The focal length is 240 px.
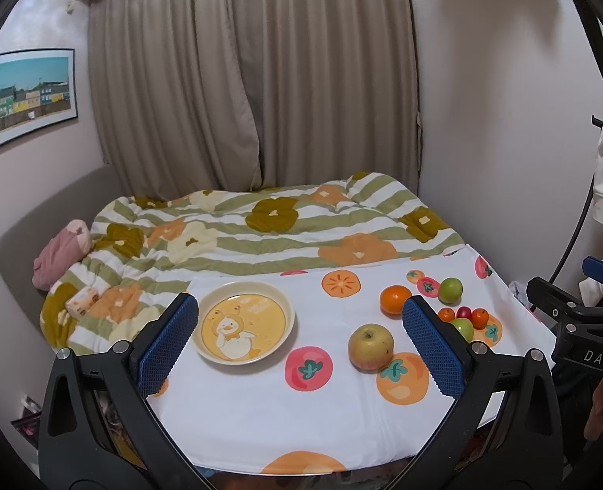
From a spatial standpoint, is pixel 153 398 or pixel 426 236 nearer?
pixel 153 398

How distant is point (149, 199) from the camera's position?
4.527 feet

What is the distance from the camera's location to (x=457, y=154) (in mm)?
998

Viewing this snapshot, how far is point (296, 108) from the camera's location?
1.211m

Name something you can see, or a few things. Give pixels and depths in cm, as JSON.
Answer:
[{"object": "plate", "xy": [244, 327], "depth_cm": 41.6}]

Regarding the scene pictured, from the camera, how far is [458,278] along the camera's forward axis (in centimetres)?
46.8

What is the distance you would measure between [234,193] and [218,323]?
0.989 metres

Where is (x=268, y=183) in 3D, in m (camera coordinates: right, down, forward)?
(-0.196, -0.365, 1.397)

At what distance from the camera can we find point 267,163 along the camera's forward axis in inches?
52.06

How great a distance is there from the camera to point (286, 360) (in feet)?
1.184

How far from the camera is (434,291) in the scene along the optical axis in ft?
1.471

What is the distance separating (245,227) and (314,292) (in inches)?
26.28

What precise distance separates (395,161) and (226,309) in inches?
55.97

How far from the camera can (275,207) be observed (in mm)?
1129

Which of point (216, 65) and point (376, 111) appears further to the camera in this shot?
point (376, 111)

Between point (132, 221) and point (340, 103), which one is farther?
point (340, 103)

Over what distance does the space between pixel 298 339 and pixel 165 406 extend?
260 mm

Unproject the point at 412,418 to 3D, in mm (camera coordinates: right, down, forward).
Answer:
(154, 247, 249)
